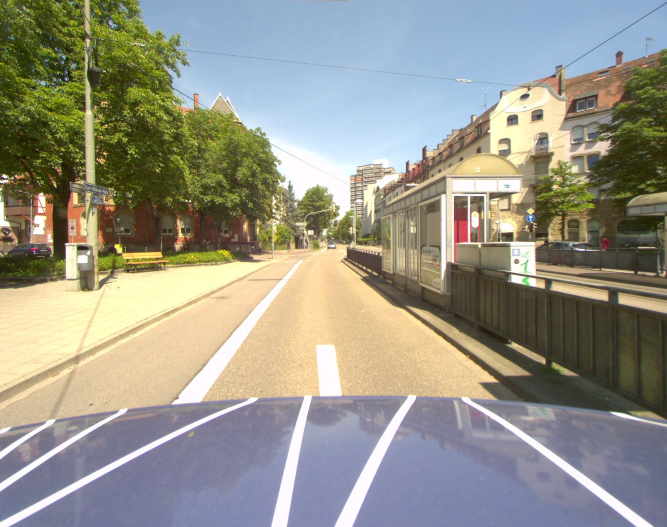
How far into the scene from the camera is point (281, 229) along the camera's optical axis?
50807 mm

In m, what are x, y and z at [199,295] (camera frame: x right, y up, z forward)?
(-4.07, -0.96, 8.98)

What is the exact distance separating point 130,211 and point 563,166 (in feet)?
148

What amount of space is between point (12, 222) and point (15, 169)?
43.1m

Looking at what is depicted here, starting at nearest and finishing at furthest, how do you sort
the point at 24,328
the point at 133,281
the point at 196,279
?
the point at 24,328 < the point at 133,281 < the point at 196,279

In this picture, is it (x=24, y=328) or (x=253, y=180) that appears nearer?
(x=24, y=328)

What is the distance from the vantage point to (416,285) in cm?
789

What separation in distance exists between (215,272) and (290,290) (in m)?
6.23

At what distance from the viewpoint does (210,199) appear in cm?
1912

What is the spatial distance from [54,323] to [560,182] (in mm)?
40723

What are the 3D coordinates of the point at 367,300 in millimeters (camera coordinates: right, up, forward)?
(865, -999, 8534)

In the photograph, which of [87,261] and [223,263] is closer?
[87,261]

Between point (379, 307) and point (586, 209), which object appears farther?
point (586, 209)

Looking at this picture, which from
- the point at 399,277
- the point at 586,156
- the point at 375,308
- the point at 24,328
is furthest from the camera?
the point at 586,156

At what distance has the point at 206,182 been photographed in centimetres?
1852

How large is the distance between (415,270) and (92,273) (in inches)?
345

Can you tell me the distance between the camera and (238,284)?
1215cm

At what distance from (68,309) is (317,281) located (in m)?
8.06

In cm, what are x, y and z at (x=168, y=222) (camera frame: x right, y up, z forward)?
(-1905, 473, 3356)

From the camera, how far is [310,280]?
1292cm

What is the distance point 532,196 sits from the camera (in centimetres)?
3832

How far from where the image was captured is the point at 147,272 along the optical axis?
1338 cm

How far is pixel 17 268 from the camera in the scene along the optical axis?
34.3ft
